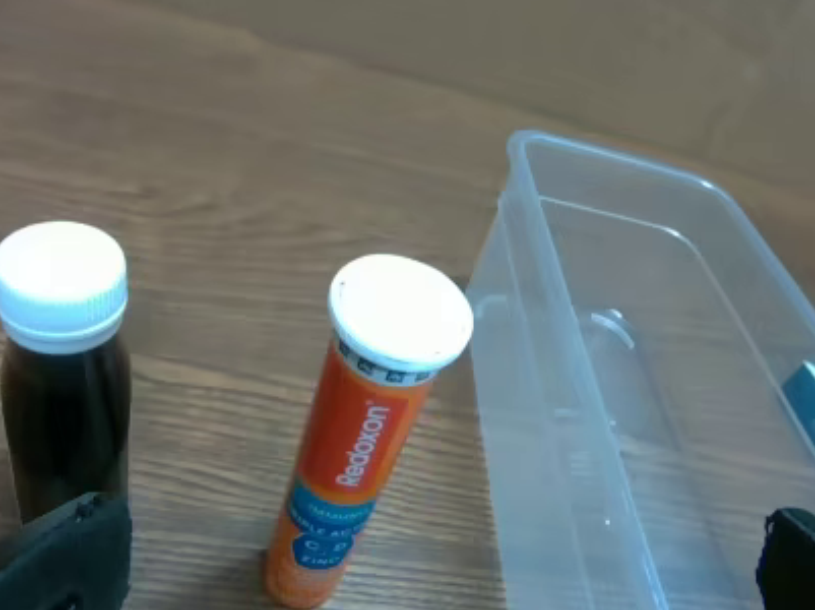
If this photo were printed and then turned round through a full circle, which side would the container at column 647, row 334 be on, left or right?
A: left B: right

B: right

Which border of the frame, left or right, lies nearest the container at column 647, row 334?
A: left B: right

B: right

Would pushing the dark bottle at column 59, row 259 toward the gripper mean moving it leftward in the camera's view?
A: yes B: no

B: no

